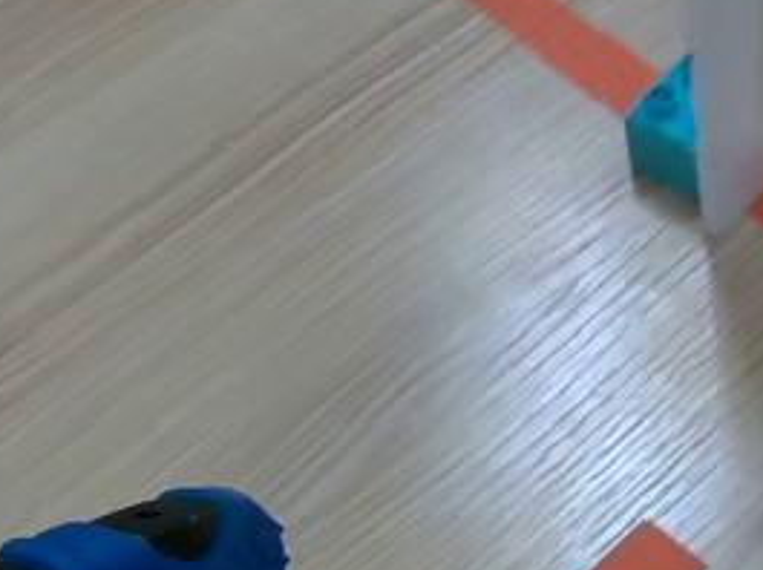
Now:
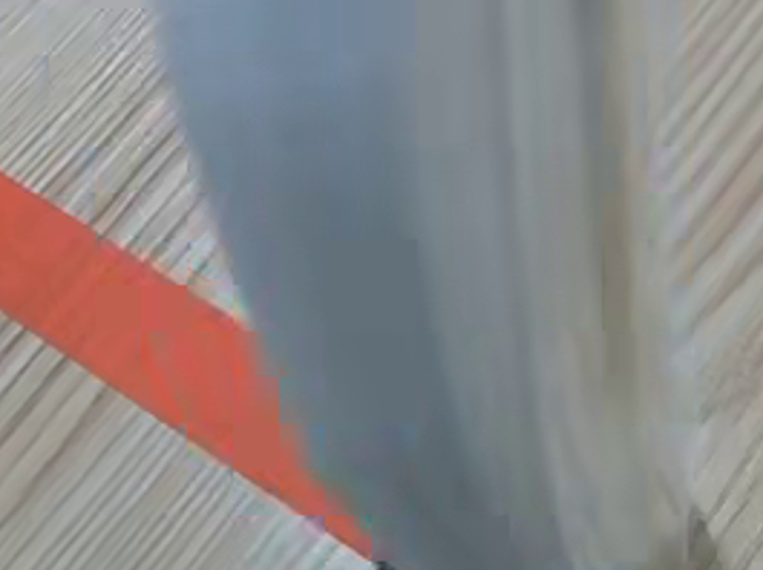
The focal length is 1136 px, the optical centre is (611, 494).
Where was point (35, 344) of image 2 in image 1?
[482, 13]
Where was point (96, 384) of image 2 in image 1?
[510, 34]
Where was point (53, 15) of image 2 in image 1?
out of view
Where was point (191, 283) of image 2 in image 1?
out of view
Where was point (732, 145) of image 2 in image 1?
out of view
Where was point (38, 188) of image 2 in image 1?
out of view
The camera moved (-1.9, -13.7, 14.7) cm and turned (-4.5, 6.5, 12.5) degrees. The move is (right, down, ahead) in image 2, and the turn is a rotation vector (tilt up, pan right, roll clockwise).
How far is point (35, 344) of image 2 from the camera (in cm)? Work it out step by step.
In image 1: (482, 13)
Lens distortion: small
Corrected for the turn = (482, 13) rotated by (4.5, -6.5, -12.5) degrees = (224, -52)
Disparity in y = -52 - 344 = -396 px
Pixels from centre = -52 - 494 = -546 px
Depth = (focal length × move down - pixels from centre × move ahead) / disparity = (1136 × (-13.7) - (-546) × 14.7) / (-396) = (-15563.2 - (-8026.2)) / (-396) = -7537 / (-396) = 19.0 cm
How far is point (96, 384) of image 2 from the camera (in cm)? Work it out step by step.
In image 1: (510, 34)
Lens distortion: small
Corrected for the turn = (510, 34) rotated by (4.5, -6.5, -12.5) degrees = (259, -35)
Disparity in y = -35 - 384 = -419 px
Pixels from centre = -35 - 494 = -529 px
Depth = (focal length × move down - pixels from centre × move ahead) / disparity = (1136 × (-13.7) - (-529) × 14.7) / (-419) = (-15563.2 - (-7776.3)) / (-419) = -7786.9 / (-419) = 18.6 cm
